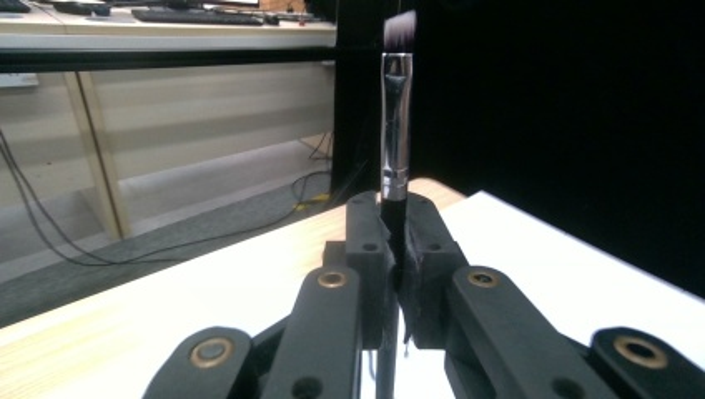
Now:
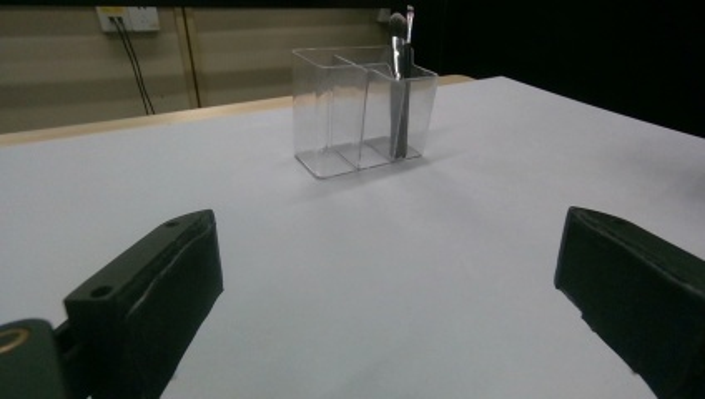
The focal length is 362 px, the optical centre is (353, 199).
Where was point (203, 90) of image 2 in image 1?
[109, 152]
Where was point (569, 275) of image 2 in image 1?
on the gripper
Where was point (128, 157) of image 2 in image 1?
out of view
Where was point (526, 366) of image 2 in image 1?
out of view
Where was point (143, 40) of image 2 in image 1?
[15, 96]
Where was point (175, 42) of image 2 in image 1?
[63, 97]
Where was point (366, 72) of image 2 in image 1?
out of view
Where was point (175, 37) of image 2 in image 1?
[63, 91]
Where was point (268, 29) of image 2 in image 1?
[191, 77]
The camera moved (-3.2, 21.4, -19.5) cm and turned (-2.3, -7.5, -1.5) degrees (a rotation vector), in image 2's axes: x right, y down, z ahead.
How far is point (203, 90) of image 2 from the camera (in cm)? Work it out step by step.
Same point in image 1: (109, 152)
Lens distortion: small
With the camera's turn undone = (109, 152) rotated by (2.3, 7.5, 1.5) degrees = (173, 136)
Disparity in y = 136 - 90 = 46 px
Pixels from centre = 136 - 199 = -63 px
Depth = (focal length * move down - pixels from centre * move ahead) / disparity = (362 * 21.4 - (-63) * (-19.5)) / 46 = (7746.8 - 1228.5) / 46 = 6518.3 / 46 = 141.7 cm
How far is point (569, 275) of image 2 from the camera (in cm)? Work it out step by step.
Same point in image 1: it moves with the camera, so can't triangulate
Depth by eye ≈ 8.7 cm
